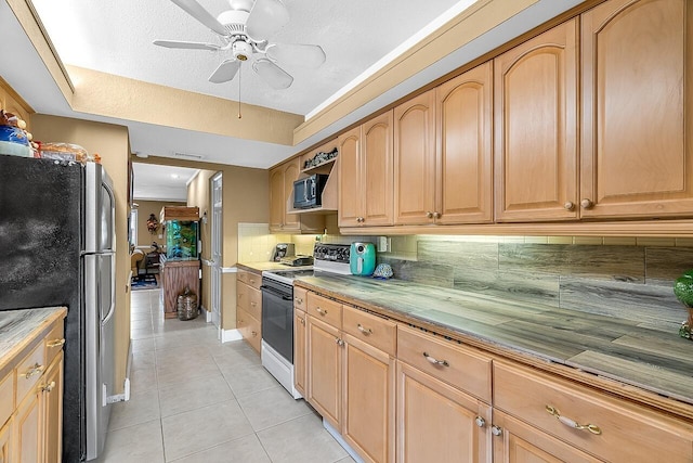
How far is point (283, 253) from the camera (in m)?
4.230
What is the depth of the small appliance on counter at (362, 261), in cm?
271.9
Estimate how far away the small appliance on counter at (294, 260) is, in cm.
365.4
